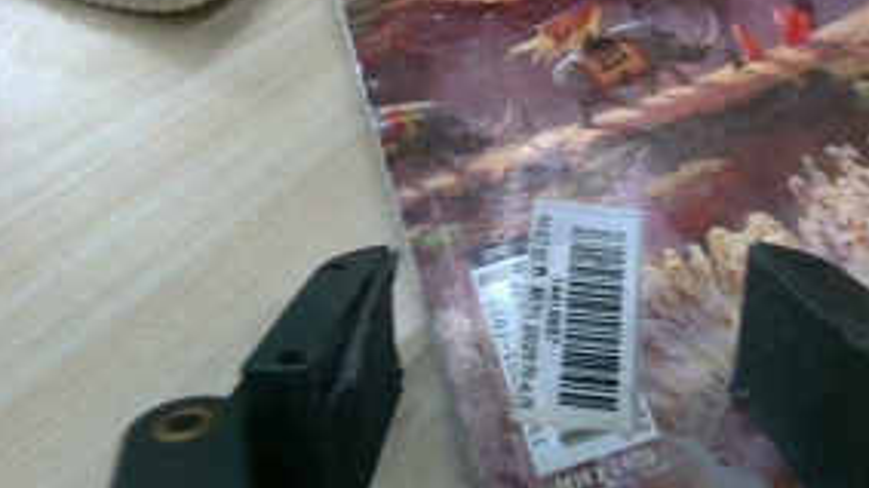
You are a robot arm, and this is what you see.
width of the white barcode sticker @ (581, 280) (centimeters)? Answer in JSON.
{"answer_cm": 1.8}
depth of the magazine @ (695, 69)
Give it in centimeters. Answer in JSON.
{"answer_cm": 13.5}
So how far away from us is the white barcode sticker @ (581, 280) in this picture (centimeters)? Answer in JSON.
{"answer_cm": 11.4}
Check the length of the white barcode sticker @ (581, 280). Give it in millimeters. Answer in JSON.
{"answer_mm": 39}
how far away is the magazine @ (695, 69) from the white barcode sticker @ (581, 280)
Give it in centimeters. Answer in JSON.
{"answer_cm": 5.3}
